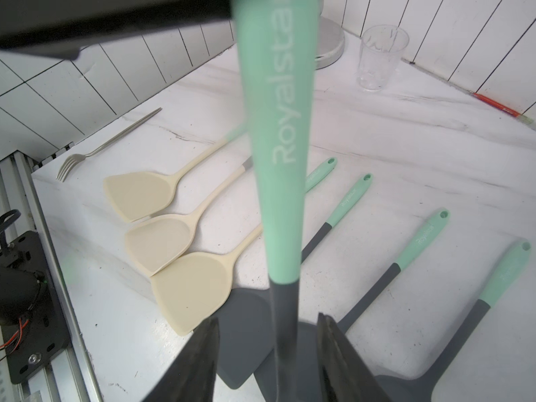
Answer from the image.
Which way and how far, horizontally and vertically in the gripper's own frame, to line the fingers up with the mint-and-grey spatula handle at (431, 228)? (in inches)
right 9 inches, down 3 inches
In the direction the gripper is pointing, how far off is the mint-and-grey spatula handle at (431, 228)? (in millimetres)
196 millimetres
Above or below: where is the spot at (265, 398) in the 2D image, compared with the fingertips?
below
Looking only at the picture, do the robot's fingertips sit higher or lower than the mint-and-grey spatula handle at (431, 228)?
lower
